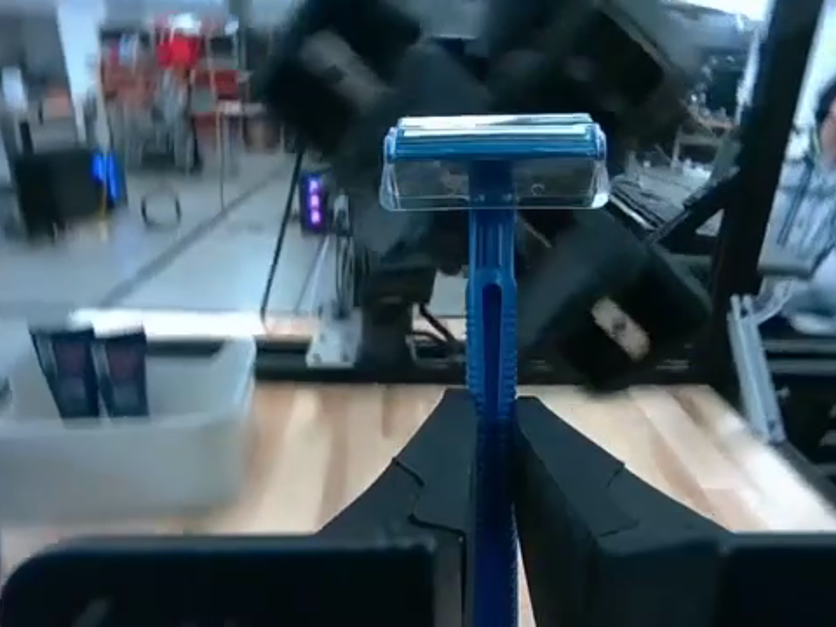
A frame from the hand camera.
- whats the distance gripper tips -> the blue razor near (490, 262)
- 3.1 cm.
